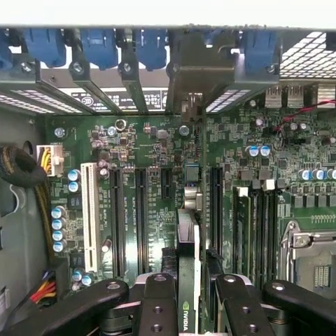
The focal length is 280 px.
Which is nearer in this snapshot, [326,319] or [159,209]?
[326,319]

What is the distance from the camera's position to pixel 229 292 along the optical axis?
0.318 feet

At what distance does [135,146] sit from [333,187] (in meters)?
0.17

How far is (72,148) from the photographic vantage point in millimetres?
224

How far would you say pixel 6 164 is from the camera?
0.16m

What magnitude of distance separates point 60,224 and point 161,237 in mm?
82

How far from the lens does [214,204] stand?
0.23 meters

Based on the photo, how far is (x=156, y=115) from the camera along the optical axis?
0.22 metres

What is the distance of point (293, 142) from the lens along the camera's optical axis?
0.715 ft

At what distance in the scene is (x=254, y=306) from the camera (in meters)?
0.09

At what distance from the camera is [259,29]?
0.08 m

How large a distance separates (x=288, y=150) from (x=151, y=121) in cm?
11.7

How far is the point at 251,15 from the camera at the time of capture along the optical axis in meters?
0.07

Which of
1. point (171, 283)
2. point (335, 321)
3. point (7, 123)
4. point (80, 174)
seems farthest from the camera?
point (80, 174)

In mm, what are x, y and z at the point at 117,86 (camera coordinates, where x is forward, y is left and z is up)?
(132, 24, 39)

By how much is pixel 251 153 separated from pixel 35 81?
0.529ft

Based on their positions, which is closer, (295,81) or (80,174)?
(295,81)

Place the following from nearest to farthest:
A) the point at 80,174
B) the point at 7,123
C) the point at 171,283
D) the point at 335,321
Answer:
the point at 335,321 → the point at 171,283 → the point at 7,123 → the point at 80,174

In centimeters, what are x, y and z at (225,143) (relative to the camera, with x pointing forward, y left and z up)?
(22.7, -4.7, 2.0)

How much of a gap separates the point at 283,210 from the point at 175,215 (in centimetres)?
9.3

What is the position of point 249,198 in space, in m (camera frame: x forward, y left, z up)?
(0.201, -0.060, -0.022)

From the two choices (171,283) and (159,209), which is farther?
(159,209)
